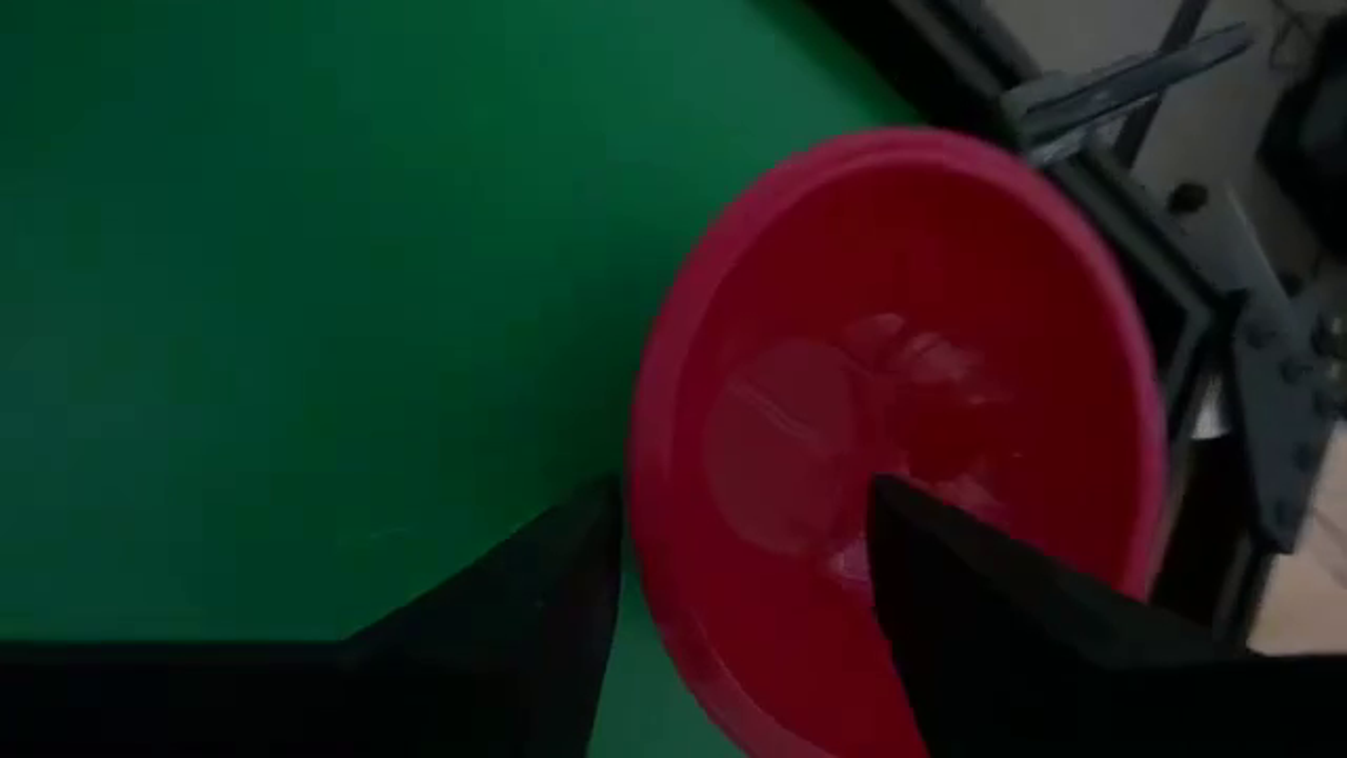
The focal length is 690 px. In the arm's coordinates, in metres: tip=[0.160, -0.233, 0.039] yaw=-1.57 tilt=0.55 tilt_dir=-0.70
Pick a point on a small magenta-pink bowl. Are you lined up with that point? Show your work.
Small magenta-pink bowl: pixel (906, 422)
Spot straight below the gripper: (647, 475)
Offset right in the image ≈ 0.050 m
Offset up in the image ≈ 0.013 m
Image right, in the arm's axes = (cos(yaw), sin(yaw)) = (cos(-1.57), sin(-1.57)) = (0.001, -1.000)
Image up, in the arm's axes = (-sin(yaw), cos(yaw)) = (1.000, 0.001)
Move = offset right × image right + offset up × image up = 0.050 × (0.001, -1.000) + 0.013 × (1.000, 0.001) = (0.013, -0.050) m
Goal = tip + move = (0.160, -0.233) + (0.013, -0.050) = (0.173, -0.283) m
Length of the move = √(0.013² + (-0.050)²) = 0.052 m
Lined up (within 0.02 m)? 0.052 ≥ 0.02, so no
